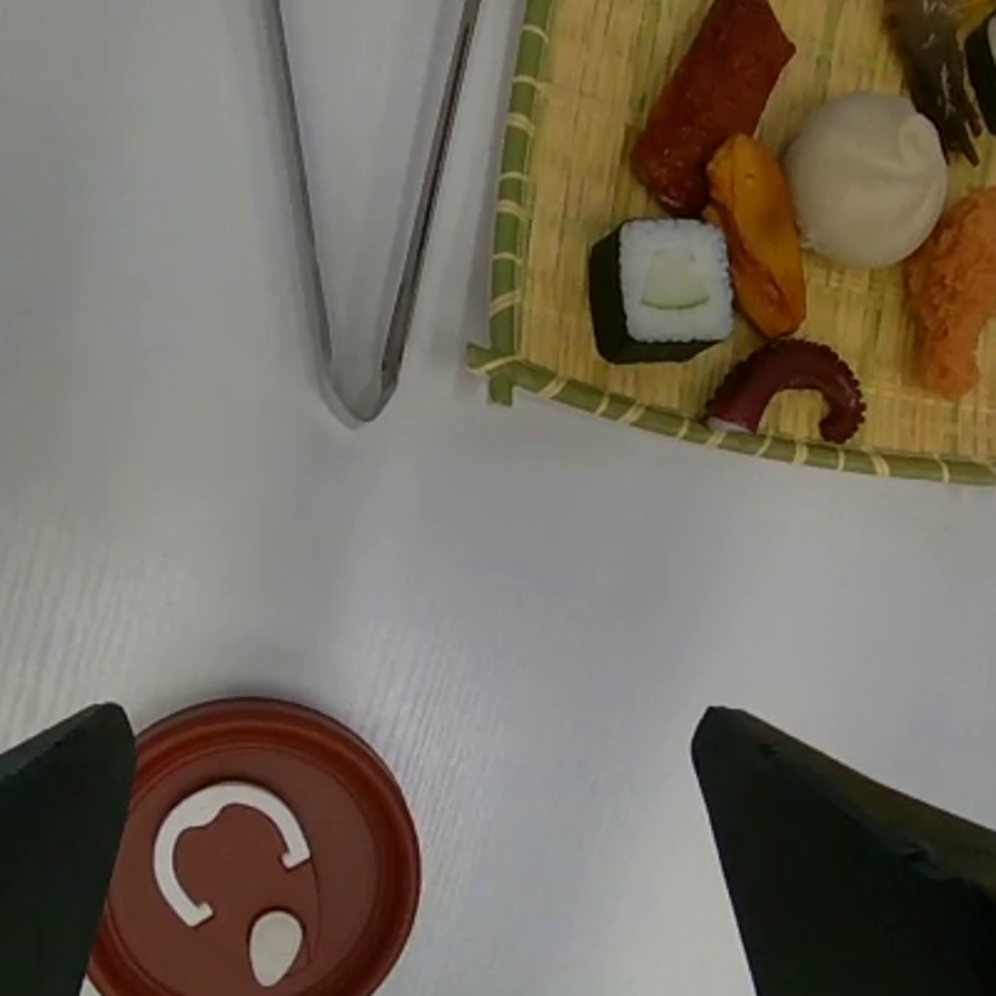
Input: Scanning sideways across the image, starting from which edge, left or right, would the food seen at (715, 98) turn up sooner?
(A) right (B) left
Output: A
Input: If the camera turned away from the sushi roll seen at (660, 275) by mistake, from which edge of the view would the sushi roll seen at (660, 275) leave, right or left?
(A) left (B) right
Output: B
